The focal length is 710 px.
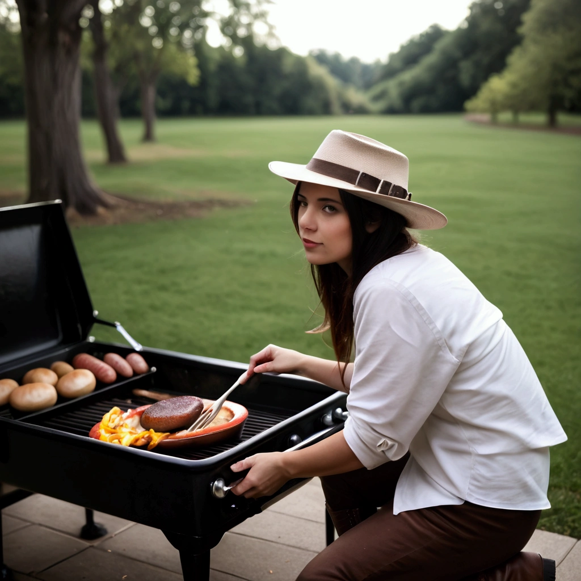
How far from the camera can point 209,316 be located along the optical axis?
694 centimetres

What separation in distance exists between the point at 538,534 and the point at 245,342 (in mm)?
3656

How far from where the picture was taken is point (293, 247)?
29.4 feet

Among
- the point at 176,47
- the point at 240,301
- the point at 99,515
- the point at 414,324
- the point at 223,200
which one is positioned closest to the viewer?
the point at 414,324

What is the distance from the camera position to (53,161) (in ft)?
29.7

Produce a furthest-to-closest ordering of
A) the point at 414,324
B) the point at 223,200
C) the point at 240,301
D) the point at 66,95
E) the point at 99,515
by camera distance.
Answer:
the point at 223,200 → the point at 66,95 → the point at 240,301 → the point at 99,515 → the point at 414,324

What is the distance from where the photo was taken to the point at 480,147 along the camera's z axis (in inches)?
420

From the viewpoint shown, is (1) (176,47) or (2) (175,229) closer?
(2) (175,229)

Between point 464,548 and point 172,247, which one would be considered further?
point 172,247

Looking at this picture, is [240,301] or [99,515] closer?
[99,515]

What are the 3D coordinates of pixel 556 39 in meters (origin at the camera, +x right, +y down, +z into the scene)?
(3.56, -3.37, 9.49)

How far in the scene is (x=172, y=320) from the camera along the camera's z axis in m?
6.79

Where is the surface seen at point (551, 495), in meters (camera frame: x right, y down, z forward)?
(1.21, 0.95, 3.29)

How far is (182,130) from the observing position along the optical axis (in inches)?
540

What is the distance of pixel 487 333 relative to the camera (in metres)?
1.75

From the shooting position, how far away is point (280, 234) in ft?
31.0

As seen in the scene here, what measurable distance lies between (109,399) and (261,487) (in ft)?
3.15

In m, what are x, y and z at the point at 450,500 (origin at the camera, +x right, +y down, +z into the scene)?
(0.40, 0.52, 1.76)

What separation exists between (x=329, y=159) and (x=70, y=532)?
1913 mm

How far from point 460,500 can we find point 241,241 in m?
7.66

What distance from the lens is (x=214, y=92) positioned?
519 inches

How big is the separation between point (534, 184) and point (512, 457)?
8.91 meters

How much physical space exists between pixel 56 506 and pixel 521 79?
8.83 metres
